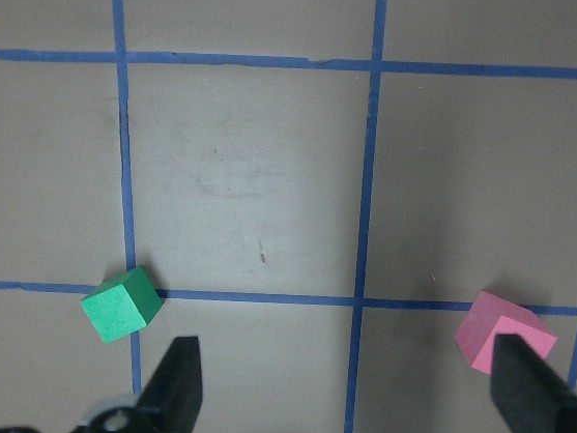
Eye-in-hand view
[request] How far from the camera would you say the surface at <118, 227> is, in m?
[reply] It's 0.504 m away.
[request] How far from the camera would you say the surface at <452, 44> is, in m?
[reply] It's 0.441 m away.
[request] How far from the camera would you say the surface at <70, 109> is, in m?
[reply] It's 0.479 m away.
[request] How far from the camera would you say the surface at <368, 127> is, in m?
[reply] It's 0.464 m away.
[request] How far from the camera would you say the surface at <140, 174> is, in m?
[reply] It's 0.490 m away.
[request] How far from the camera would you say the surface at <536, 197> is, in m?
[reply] It's 0.468 m away.
